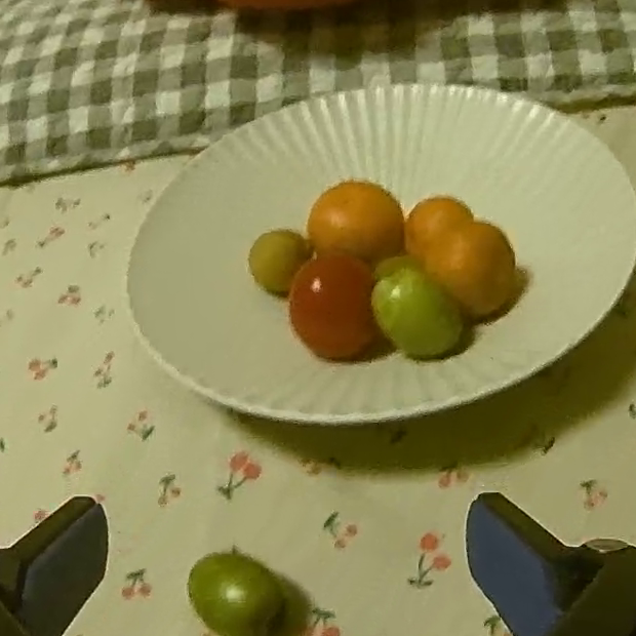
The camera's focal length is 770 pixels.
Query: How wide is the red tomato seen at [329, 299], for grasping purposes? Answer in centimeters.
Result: ~3.0 centimeters
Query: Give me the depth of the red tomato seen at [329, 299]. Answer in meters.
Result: ~0.273 meters
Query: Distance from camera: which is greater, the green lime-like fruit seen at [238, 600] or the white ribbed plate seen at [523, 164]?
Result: the white ribbed plate
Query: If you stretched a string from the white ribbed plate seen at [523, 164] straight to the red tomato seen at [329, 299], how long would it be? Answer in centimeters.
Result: ~12.7 centimeters
